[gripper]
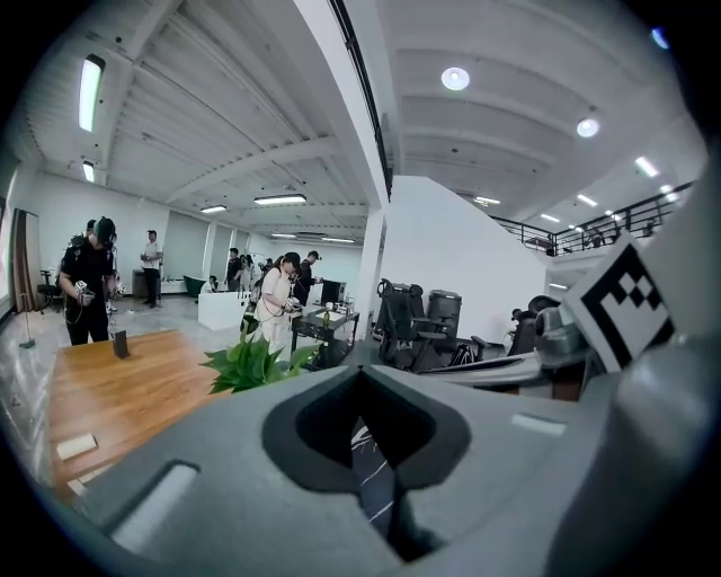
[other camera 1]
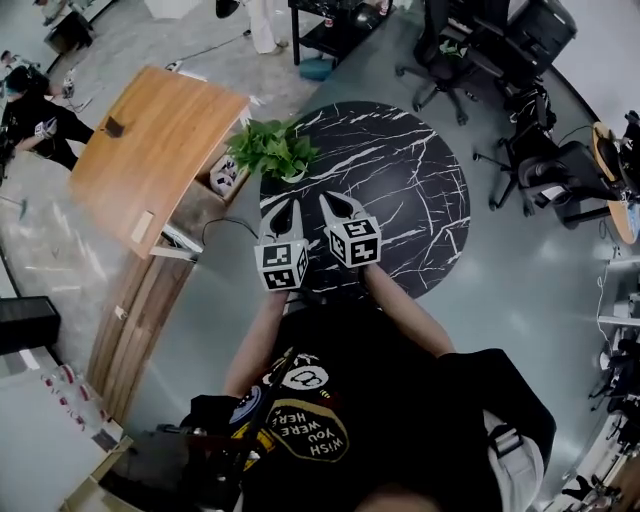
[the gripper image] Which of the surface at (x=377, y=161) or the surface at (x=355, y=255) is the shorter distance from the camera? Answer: surface at (x=377, y=161)
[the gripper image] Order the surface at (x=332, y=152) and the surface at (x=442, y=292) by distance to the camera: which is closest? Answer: surface at (x=332, y=152)
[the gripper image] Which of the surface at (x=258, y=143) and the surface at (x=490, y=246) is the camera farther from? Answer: surface at (x=490, y=246)
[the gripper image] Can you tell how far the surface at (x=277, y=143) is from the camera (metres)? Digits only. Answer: 1.62
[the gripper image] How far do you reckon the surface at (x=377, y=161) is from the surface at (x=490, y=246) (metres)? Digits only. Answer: 2.93
